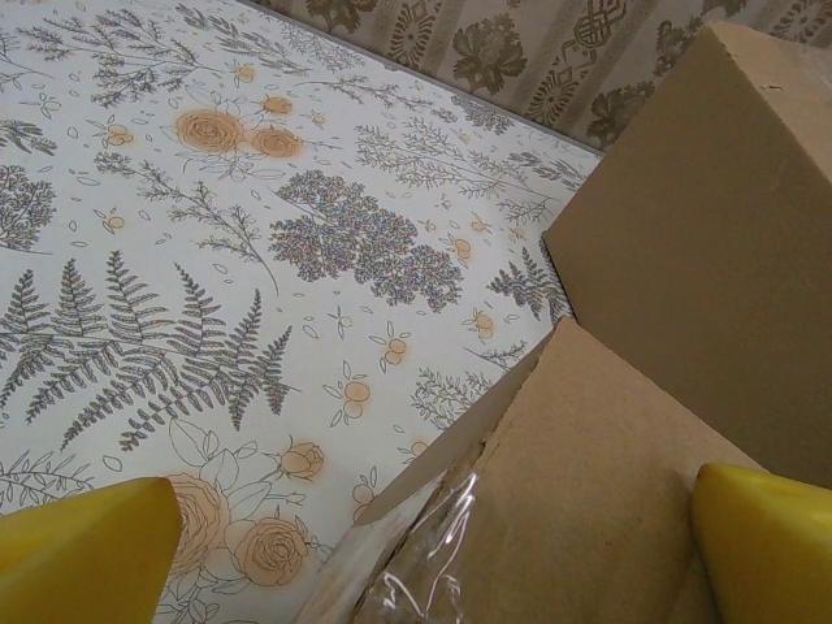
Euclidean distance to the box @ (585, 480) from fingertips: 1.1 inches
